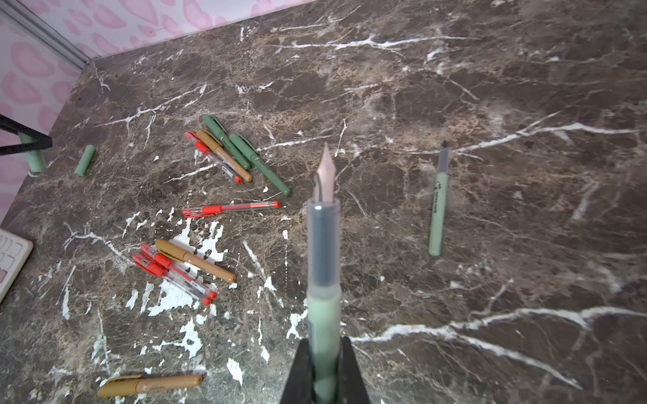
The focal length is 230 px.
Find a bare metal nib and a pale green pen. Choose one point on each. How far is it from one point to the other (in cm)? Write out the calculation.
Bare metal nib: pixel (324, 190), depth: about 6.2 cm
Pale green pen: pixel (441, 181), depth: about 23.9 cm
Offset across the image: about 12.7 cm
Depth offset = 23.9 - 6.2 = 17.7 cm
Distance = sqrt(offset across the image^2 + depth offset^2) = sqrt(12.7^2 + 17.7^2) = 21.8 cm
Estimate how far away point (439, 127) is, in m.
0.271
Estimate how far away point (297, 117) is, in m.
0.336
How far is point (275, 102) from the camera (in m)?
0.358
